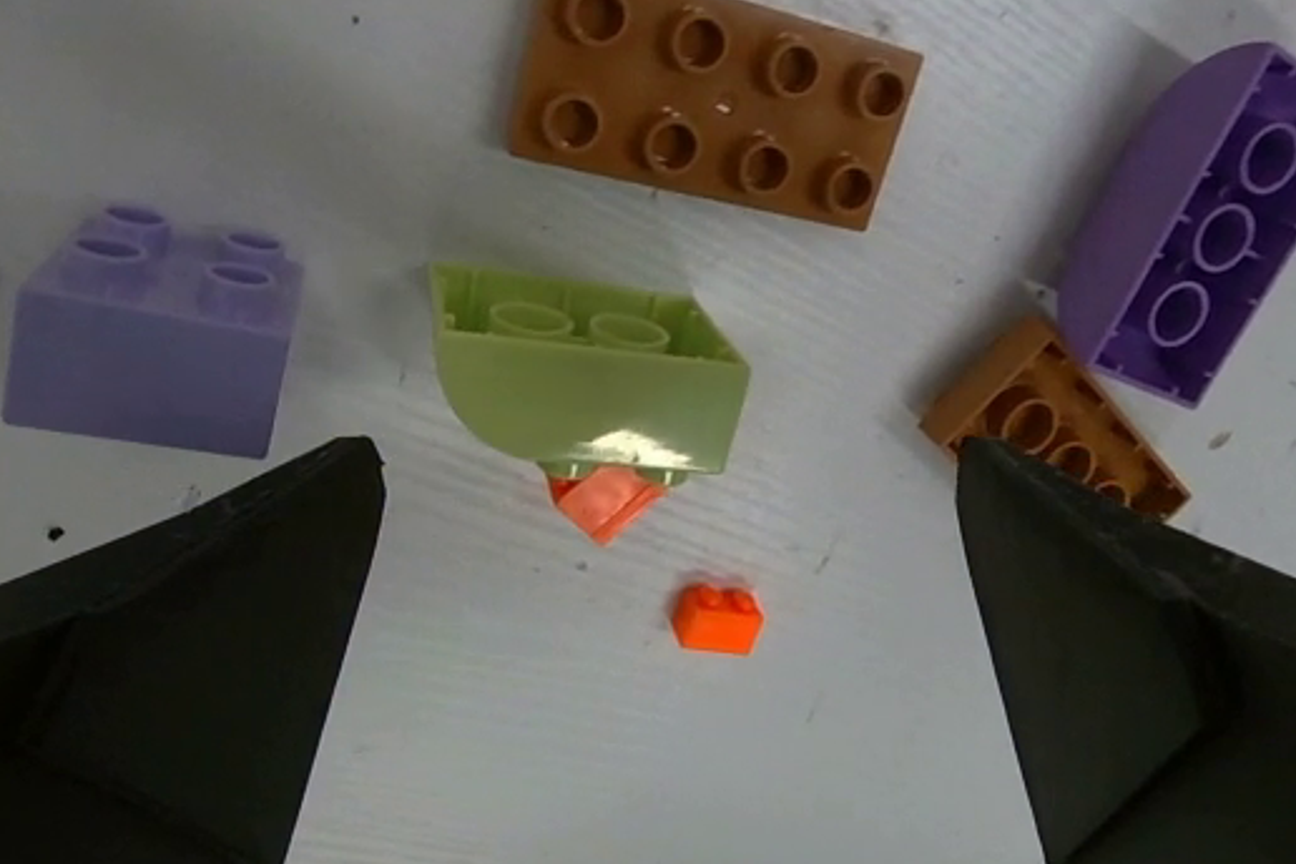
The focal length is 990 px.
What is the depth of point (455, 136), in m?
0.154
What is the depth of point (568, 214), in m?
0.165
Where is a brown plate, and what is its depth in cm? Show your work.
Position in the image: (714, 86)
Opposite edges: (523, 48), (900, 132)
Apparent span = √((900 - 523)² + (132 - 48)²) = 386 px
True span ≈ 6.4 cm
Distance from the camera = focal length × true span / apparent span = 990 × 6.4 / 386 = 16.4 cm
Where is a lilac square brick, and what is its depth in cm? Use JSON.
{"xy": [154, 327], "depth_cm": 12.3}
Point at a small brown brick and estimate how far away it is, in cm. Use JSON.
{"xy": [1053, 418], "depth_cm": 19.8}
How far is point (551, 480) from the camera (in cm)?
17.2
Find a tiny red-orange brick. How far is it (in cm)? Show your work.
Position in the image: (717, 616)
Opposite edges: (671, 614), (761, 621)
Apparent span = √((761 - 671)² + (621 - 614)²) = 90 px
True span ≈ 1.9 cm
Distance from the camera = focal length × true span / apparent span = 990 × 1.9 / 90 = 20.9 cm
